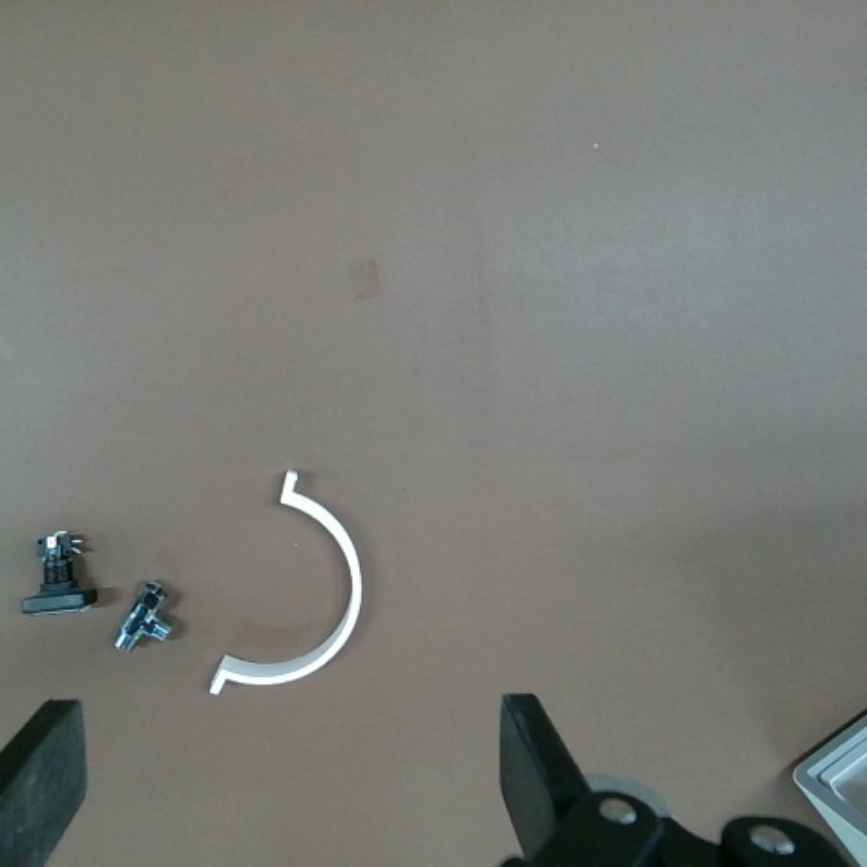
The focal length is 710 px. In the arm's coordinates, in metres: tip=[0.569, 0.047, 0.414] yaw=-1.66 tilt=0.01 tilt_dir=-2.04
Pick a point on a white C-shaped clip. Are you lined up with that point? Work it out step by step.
White C-shaped clip: pixel (238, 670)
Spot straight below the gripper: (323, 474)
Error right in the image ≈ -0.074 m
Error up in the image ≈ -0.160 m
Image right, in the arm's axes = (cos(yaw), sin(yaw)) = (cos(-1.66), sin(-1.66)) = (-0.089, -0.996)
Image up, in the arm's axes = (-sin(yaw), cos(yaw)) = (0.996, -0.089)
Move = error right × image right + error up × image up = -0.074 × (-0.089, -0.996) + (-0.160) × (0.996, -0.089) = (-0.153, 0.088) m
Target = tip + move = (0.569, 0.047) + (-0.153, 0.088) = (0.416, 0.135) m
Distance to move = √((-0.153)² + 0.088²) = 0.177 m
Lined up (within 0.02 m)? 0.177 ≥ 0.02, so no
